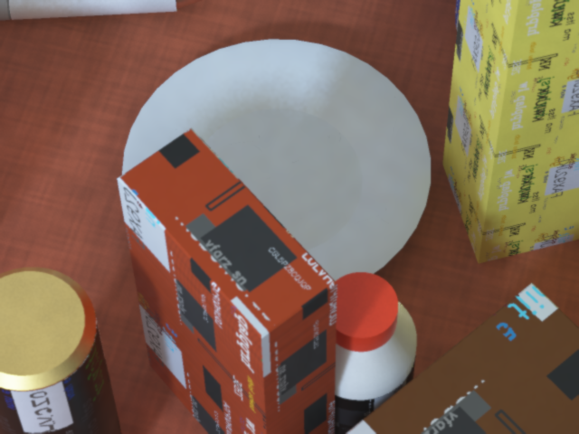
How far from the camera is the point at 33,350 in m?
0.74

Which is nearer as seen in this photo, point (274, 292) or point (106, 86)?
point (274, 292)

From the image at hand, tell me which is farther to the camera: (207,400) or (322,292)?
(207,400)

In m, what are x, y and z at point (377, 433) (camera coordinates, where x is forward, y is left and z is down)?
(0.785, -0.036, 0.088)

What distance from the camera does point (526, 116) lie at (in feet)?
2.63

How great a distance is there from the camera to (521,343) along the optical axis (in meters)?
0.81

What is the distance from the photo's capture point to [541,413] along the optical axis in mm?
789

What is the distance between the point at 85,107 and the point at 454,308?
209 millimetres

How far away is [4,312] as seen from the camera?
0.75 m

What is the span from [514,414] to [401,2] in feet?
0.89

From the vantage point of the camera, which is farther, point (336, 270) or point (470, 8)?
point (336, 270)

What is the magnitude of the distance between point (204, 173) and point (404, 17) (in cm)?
26.9

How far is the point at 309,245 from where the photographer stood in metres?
0.91

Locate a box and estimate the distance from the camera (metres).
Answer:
(228,297), 0.711 metres

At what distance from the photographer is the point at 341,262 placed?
2.935 feet

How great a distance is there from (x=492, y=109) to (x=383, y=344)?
108 millimetres

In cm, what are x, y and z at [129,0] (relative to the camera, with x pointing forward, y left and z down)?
(96.7, 8.0, -10.8)

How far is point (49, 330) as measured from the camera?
0.74 m
